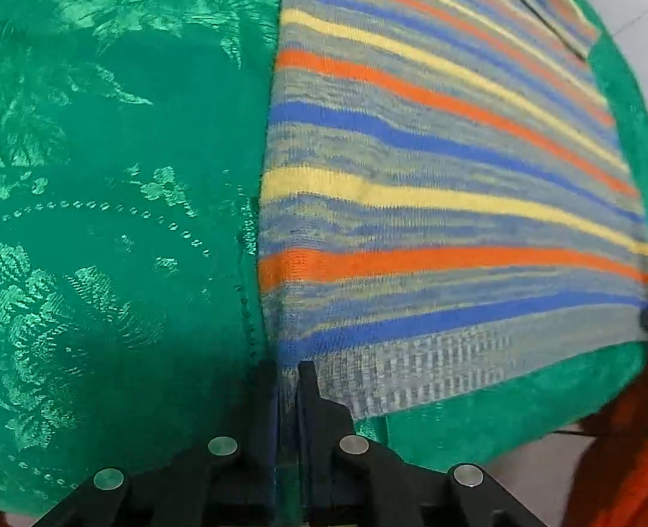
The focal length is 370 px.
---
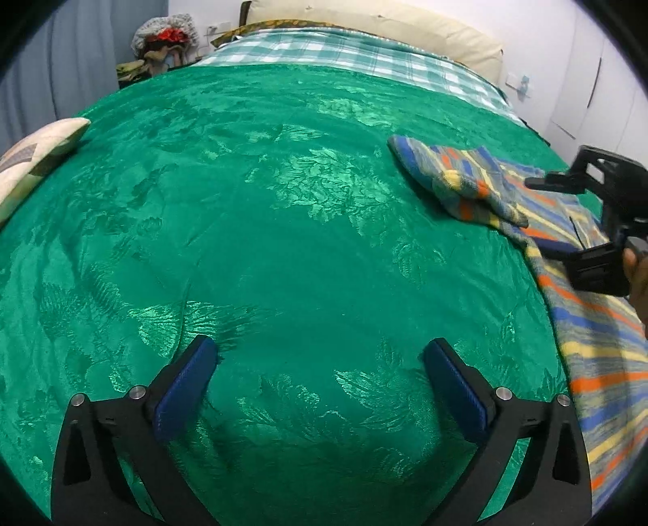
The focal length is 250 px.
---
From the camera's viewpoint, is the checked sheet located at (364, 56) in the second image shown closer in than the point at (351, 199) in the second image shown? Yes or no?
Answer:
No.
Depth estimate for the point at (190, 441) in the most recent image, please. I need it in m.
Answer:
0.069 m.
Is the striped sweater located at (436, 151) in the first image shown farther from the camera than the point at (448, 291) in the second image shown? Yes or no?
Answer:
Yes.
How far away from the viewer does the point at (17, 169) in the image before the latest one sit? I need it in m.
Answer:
0.085 m.
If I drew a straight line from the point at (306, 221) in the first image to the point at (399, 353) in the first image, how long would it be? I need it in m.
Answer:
0.056 m.
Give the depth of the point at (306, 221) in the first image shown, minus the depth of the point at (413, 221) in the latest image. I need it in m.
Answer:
-0.026 m.
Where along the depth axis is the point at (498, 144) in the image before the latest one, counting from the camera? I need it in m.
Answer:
0.164 m.
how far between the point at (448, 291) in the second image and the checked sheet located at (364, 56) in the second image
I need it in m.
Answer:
1.173 m.
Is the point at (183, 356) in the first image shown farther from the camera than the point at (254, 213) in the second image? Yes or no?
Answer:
No.
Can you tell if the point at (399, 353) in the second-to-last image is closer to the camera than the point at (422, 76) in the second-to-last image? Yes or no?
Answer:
Yes.
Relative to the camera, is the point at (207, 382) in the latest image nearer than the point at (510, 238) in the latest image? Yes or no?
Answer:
Yes.
